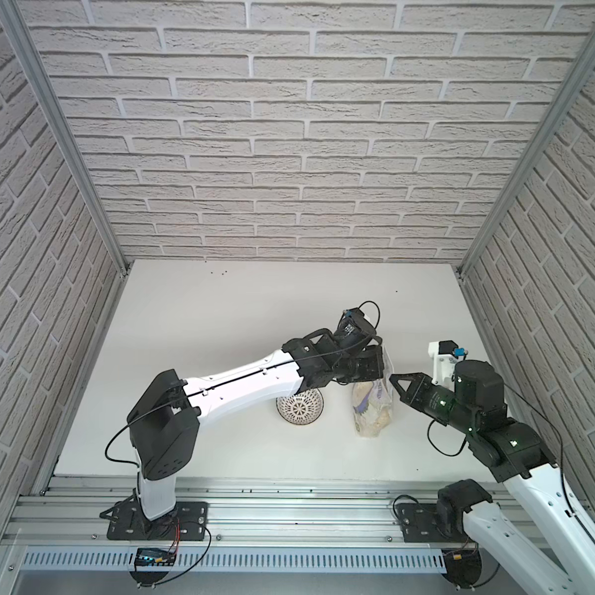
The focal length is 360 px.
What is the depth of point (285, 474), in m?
0.831
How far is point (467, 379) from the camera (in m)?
0.561
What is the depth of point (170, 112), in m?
0.871
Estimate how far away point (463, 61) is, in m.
0.789
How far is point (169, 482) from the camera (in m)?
0.572
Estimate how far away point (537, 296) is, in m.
0.923
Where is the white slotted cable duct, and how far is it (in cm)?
(107, 560), 71.0 cm
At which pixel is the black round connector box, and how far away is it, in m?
(461, 565), 0.709 m
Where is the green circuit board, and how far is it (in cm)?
(143, 557), 73.2 cm
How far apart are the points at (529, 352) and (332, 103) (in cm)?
81.9
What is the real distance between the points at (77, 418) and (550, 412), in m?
1.167
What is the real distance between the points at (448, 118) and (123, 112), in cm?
79.6
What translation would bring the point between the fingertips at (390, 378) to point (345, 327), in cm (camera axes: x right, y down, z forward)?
-12.6, -11.9, -16.1
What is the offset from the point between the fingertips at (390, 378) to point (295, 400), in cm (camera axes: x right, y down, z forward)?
-19.3, 9.0, 15.0
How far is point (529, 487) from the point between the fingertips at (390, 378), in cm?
30.8
